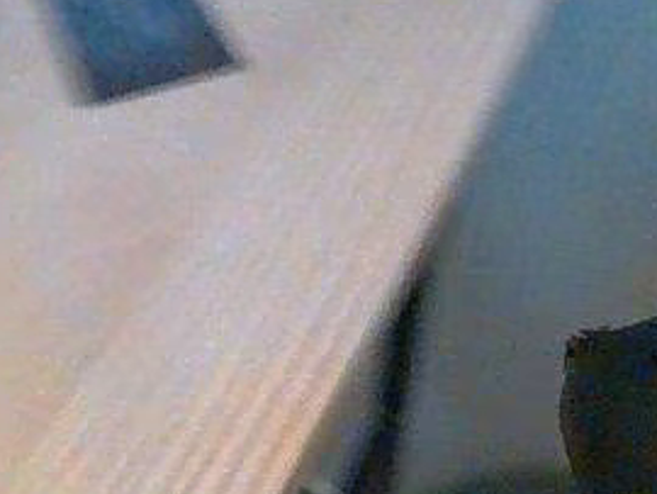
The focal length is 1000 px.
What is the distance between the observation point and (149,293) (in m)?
0.198

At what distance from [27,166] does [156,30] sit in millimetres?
61

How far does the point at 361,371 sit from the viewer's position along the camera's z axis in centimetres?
19.3

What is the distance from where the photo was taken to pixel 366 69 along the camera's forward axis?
0.838 feet

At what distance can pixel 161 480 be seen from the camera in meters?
0.167

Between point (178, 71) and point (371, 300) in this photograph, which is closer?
point (371, 300)

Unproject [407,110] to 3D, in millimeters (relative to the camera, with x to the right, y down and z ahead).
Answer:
(18, -33, 245)

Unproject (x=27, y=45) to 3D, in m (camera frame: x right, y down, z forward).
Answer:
(-0.080, -0.054, 0.256)

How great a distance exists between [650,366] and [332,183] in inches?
5.42

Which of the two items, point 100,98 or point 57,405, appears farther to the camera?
point 100,98

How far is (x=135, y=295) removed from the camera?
197 mm

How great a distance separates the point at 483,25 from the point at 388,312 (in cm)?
10.3

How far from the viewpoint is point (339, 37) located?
264mm

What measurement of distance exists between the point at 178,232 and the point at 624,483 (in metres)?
0.133

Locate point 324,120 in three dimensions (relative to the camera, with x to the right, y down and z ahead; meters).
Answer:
(-0.002, -0.030, 0.240)

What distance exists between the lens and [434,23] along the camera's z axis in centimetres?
27.0

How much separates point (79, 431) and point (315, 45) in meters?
0.130

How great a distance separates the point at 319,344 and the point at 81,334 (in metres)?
0.046

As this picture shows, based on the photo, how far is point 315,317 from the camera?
0.196 metres

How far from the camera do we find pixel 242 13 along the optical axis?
0.888ft
